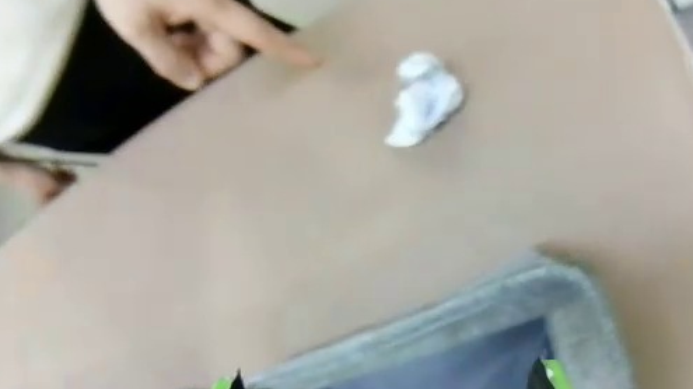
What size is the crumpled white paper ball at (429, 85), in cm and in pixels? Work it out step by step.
Real span ≈ 6.7 cm
Edges: (421, 141), (434, 55)
Apparent span = √((434 - 421)² + (141 - 55)²) = 87 px
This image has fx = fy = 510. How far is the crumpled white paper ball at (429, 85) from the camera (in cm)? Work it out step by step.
Distance from the camera = focal length × real span / apparent span = 510 × 6.7 / 87 = 39.3 cm
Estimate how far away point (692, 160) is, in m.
0.311
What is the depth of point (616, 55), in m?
0.330
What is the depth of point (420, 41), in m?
0.390
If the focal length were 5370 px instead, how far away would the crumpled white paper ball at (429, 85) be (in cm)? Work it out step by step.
Distance from the camera = focal length × real span / apparent span = 5370 × 6.7 / 87 = 413.6 cm
